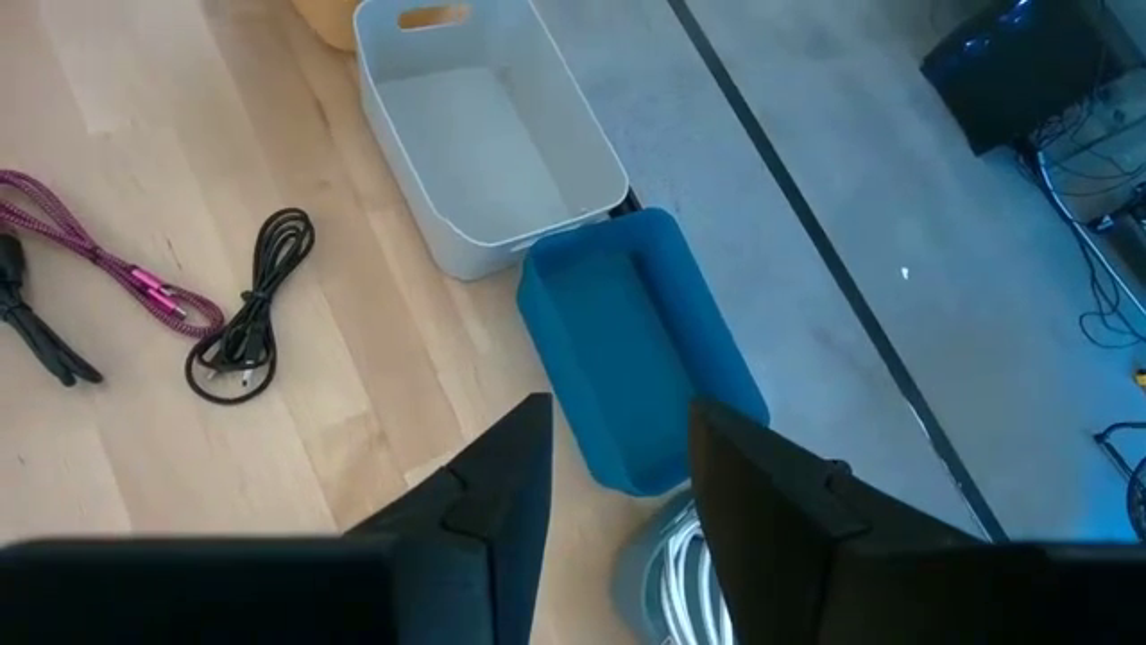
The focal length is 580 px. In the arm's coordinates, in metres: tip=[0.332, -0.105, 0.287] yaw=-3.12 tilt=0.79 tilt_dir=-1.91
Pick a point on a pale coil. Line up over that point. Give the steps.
Pale coil: pixel (667, 574)
Spot straight below the gripper: (426, 508)
Error right in the image ≈ 0.131 m
Error up in the image ≈ -0.038 m
Image right, in the arm's axes = (cos(yaw), sin(yaw)) = (cos(-3.12), sin(-3.12)) = (-1.000, -0.022)
Image up, in the arm's axes = (-sin(yaw), cos(yaw)) = (0.022, -1.000)
Move = error right × image right + error up × image up = 0.131 × (-1.000, -0.022) + (-0.038) × (0.022, -1.000) = (-0.132, 0.035) m
Target = tip + move = (0.332, -0.105) + (-0.132, 0.035) = (0.200, -0.070) m
Length of the move = √((-0.132)² + 0.035²) = 0.137 m
Lined up before the move (within 0.02 m)? 0.137 ≥ 0.02, so no
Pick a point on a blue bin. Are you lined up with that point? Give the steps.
Blue bin: pixel (645, 341)
Spot straight below the gripper: (426, 508)
Error right in the image ≈ 0.162 m
Error up in the image ≈ 0.134 m
Image right, in the arm's axes = (cos(yaw), sin(yaw)) = (cos(-3.12), sin(-3.12)) = (-1.000, -0.022)
Image up, in the arm's axes = (-sin(yaw), cos(yaw)) = (0.022, -1.000)
Move = error right × image right + error up × image up = 0.162 × (-1.000, -0.022) + 0.134 × (0.022, -1.000) = (-0.159, -0.138) m
Target = tip + move = (0.332, -0.105) + (-0.159, -0.138) = (0.173, -0.243) m
Length of the move = √((-0.159)² + (-0.138)²) = 0.211 m
Lined up (within 0.02 m)? 0.211 ≥ 0.02, so no
